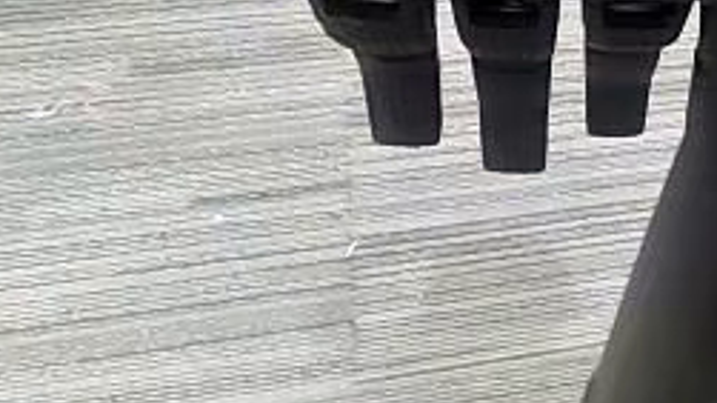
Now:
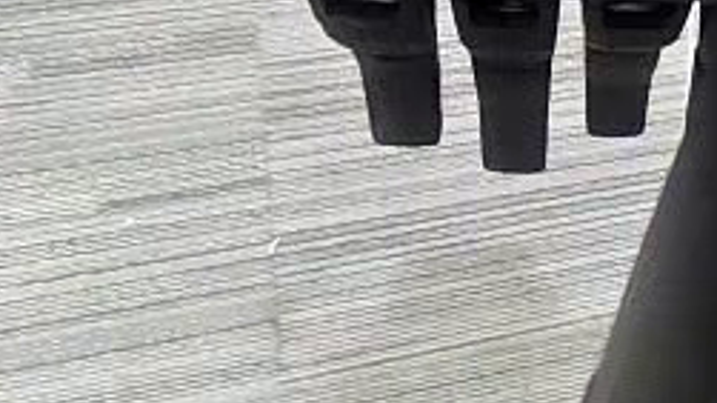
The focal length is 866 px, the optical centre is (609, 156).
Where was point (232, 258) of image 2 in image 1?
[313, 258]
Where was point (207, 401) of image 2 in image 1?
[284, 397]
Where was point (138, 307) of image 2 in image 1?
[223, 301]
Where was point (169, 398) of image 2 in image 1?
[250, 392]
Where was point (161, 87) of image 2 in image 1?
[251, 89]
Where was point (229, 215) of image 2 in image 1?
[312, 216]
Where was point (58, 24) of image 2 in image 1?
[157, 25]
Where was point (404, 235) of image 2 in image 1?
[478, 243]
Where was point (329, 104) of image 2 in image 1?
hidden
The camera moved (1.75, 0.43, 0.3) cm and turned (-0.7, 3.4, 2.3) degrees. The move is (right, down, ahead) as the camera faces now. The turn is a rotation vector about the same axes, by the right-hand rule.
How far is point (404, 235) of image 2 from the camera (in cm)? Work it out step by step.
Match in image 1: (478, 243)
Lens distortion: small
Without the rotation = (478, 243) rotated by (0.7, -3.4, -2.3) degrees = (429, 239)
Shift in x = 429 − 404 = 25 px
Pixels from centre = 429 − 609 = -180 px
Depth = (focal length × move right − pixels from centre × move ahead) ÷ shift = (866 × 1.75 − (-180) × 0.3) ÷ 25 = (1515.5 − (-54)) ÷ 25 = 1569.5 ÷ 25 = 62.8 cm
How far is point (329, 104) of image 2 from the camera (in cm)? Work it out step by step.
Match in image 1: hidden, so can't triangulate
Depth ≈ 67.9 cm
